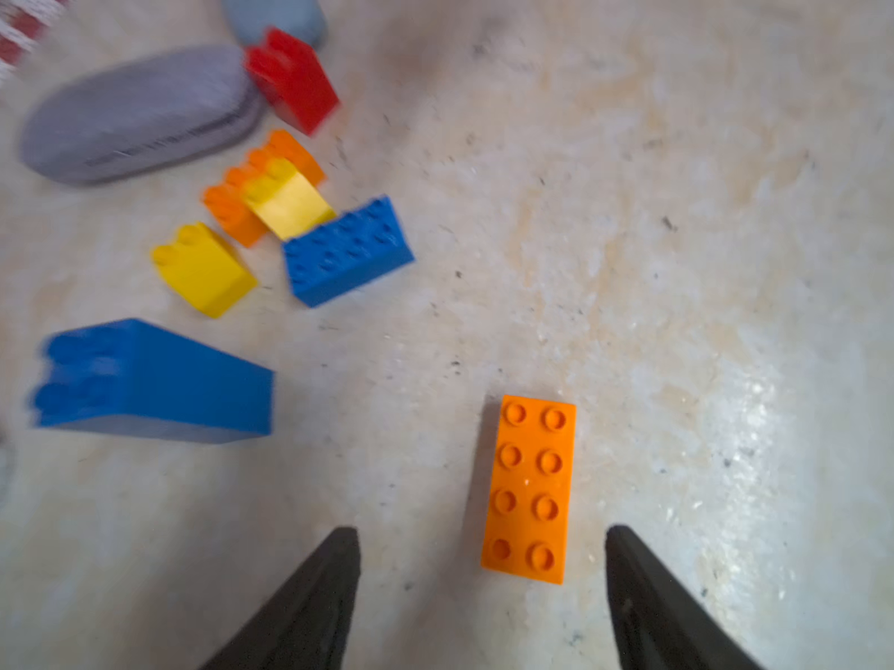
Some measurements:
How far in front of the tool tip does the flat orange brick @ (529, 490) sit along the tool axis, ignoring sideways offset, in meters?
0.045 meters.

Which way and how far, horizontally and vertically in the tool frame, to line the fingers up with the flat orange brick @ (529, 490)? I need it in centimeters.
Right: 2.0 centimeters, down: 3.2 centimeters.

